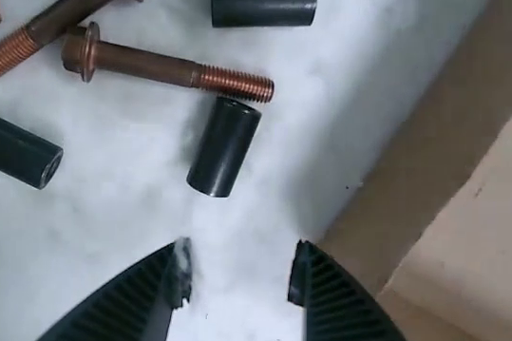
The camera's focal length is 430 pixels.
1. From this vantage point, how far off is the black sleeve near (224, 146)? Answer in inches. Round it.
Close to 6in.
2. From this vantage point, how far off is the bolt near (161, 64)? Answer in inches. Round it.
Close to 6in.
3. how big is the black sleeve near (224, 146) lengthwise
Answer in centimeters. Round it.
Approximately 3cm.
